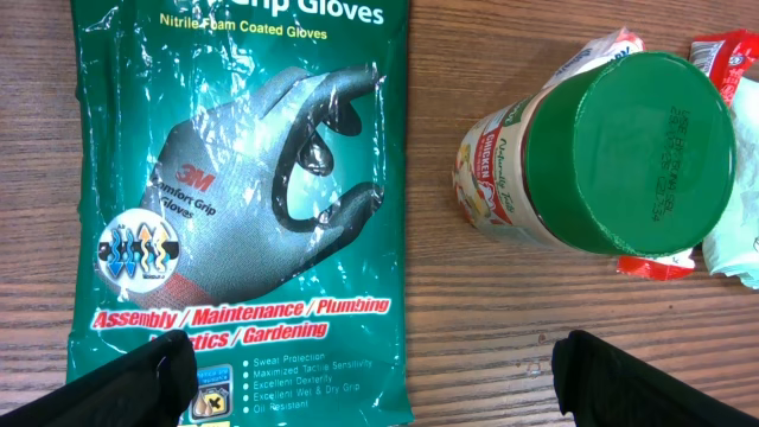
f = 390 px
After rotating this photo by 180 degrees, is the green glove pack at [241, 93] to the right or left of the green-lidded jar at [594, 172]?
right
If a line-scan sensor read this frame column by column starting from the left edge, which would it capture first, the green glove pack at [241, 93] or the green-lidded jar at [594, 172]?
the green glove pack
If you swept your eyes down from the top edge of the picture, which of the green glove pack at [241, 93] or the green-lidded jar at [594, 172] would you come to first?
the green glove pack
